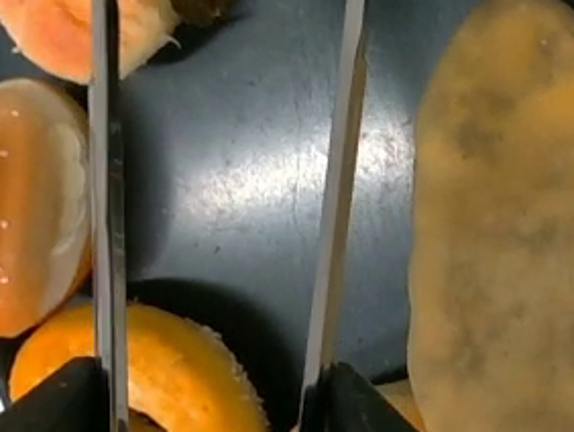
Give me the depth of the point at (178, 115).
Somewhere near 25.6 cm.
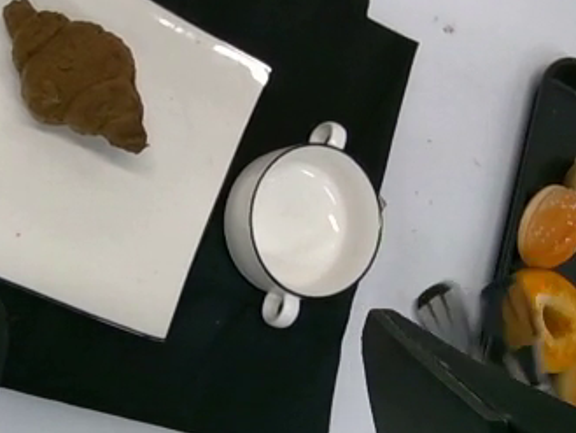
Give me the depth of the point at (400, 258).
Somewhere near 58.2 cm.
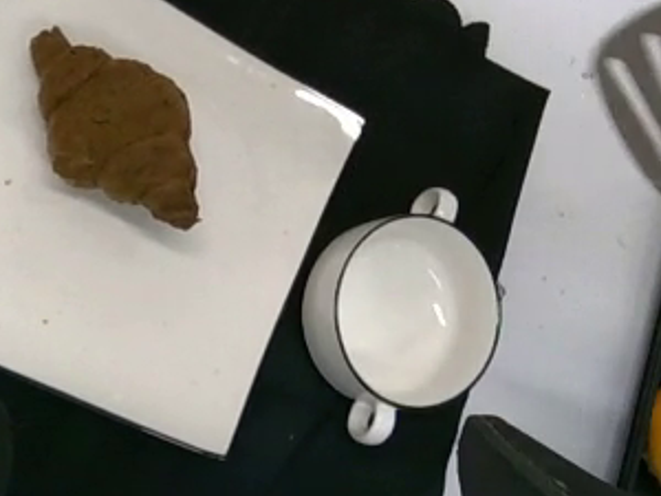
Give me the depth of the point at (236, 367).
Somewhere near 46.5 cm.
